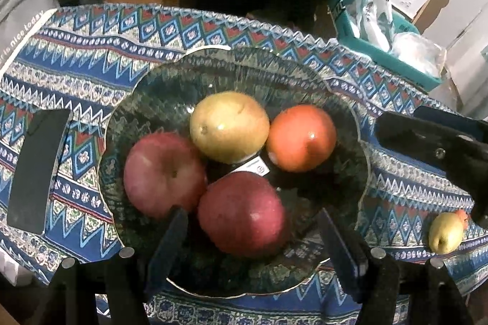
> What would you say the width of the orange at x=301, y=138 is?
Just about 6.5 centimeters.
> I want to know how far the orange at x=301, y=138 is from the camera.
The orange at x=301, y=138 sits about 17.9 centimeters away.
